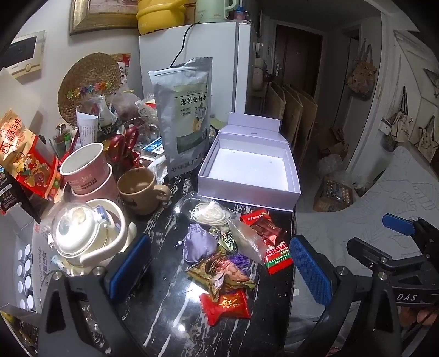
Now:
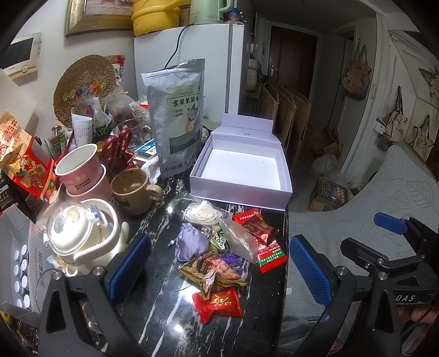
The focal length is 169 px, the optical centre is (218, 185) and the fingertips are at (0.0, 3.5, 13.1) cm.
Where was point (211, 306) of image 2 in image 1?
[220, 308]
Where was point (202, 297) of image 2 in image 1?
[210, 299]
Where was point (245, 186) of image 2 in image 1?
[253, 187]
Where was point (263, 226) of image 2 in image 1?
[271, 227]
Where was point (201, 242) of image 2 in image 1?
[210, 243]
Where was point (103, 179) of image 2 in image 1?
[109, 178]
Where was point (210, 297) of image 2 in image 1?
[219, 299]
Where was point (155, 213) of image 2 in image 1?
[162, 213]
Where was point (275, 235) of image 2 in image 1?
[284, 236]
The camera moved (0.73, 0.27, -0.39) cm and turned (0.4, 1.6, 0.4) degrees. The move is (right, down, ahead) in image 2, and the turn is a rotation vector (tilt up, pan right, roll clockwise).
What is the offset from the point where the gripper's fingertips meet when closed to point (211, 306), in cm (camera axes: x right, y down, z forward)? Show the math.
Match in image 1: (220, 308)
Lens distortion: too large to triangulate
Depth: about 19.1 cm
Right of the camera: about -0.9 cm
Down from the camera: about 16.8 cm
Offset = (right, down, depth) - fingertips = (-0.9, 16.8, 19.1) - (0.0, 3.5, 13.1) = (-0.9, 13.3, 6.0) cm
Would closing now pinch that exact spot? no
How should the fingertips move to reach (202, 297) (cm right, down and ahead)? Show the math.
Match in image 1: (210, 299)
Lens distortion: too large to triangulate
Depth: about 20.3 cm
Right of the camera: about -2.4 cm
Down from the camera: about 16.1 cm
Offset = (right, down, depth) - fingertips = (-2.4, 16.1, 20.3) - (0.0, 3.5, 13.1) = (-2.4, 12.6, 7.2) cm
Would closing now pinch that exact spot? no
